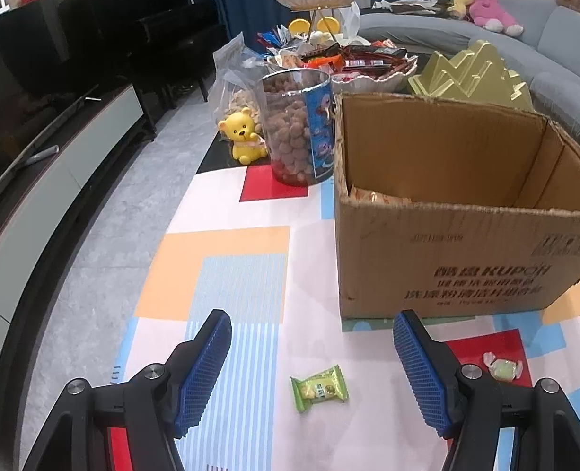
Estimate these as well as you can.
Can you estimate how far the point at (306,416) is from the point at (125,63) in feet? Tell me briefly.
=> 5.9 ft
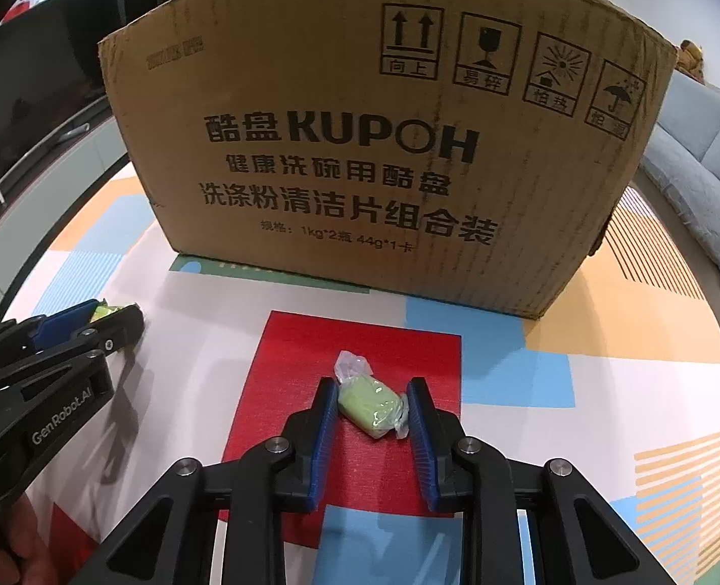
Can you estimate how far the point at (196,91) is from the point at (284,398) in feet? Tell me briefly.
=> 0.4 ft
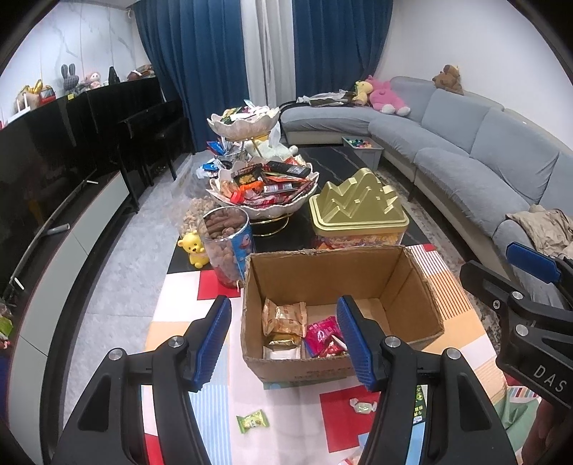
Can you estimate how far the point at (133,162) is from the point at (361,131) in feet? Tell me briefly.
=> 6.6 ft
